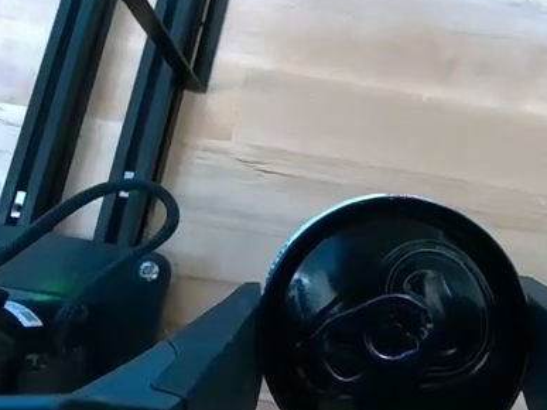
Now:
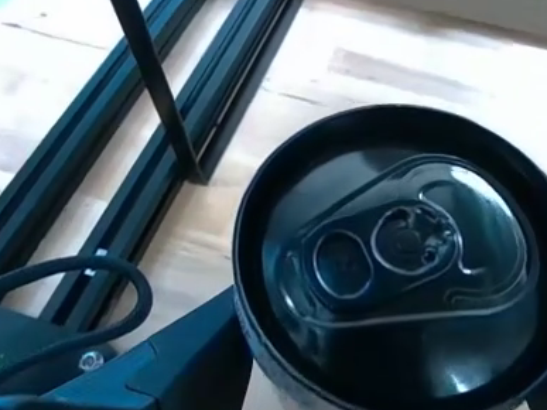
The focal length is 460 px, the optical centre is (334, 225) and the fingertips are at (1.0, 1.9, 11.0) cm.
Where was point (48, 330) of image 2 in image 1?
[105, 249]
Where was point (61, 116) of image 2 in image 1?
[50, 42]
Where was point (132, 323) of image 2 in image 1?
[166, 233]
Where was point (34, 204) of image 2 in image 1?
[55, 134]
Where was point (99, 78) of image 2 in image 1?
out of view
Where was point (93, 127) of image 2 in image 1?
[84, 46]
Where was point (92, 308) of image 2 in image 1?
[136, 222]
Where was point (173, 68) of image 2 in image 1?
out of view
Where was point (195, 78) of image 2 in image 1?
out of view
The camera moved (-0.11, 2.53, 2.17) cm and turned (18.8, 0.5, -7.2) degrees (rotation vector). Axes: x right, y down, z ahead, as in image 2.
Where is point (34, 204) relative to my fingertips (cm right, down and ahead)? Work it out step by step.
Match in image 1: (55, 134)
Lens distortion: small
Corrected for the turn = (55, 134) rotated by (-18.8, -0.5, 7.2) degrees = (60, 252)
Parallax in y = 252 - 204 = 48 px
Pixels from centre = 252 - 225 = 27 px
Depth = (focal length * move down - pixels from centre * move ahead) / parallax = (460 * 2.53 - 27 * 2.17) / 48 = (1163.8 - 58.59) / 48 = 1105.21 / 48 = 23.0 cm
Right of the camera ~ -15.2 cm
Down from the camera ~ -1.1 cm
Offset = (right, down, depth) - fingertips = (-15.2, -1.1, 23.0) - (1.0, 1.9, 11.0) = (-16.2, -3.0, 12.0) cm
Between the fingers? no
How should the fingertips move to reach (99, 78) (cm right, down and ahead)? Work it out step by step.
Match in image 1: out of view, so can't triangulate
Estimated depth ~ 26.3 cm
Right of the camera ~ -13.6 cm
Down from the camera ~ -8.5 cm
Offset = (right, down, depth) - fingertips = (-13.6, -8.5, 26.3) - (1.0, 1.9, 11.0) = (-14.6, -10.4, 15.3) cm
Between the fingers? no
